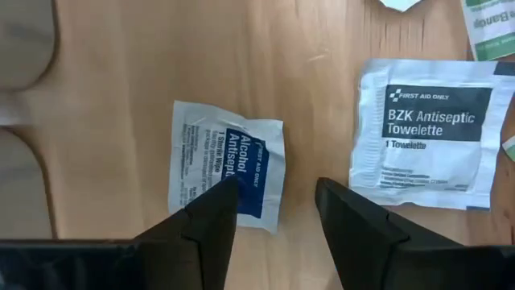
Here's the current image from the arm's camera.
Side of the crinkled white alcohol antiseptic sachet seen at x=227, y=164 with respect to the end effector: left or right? The answer is left.
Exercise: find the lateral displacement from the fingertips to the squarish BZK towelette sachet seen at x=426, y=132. Approximately 5.2 cm to the right.
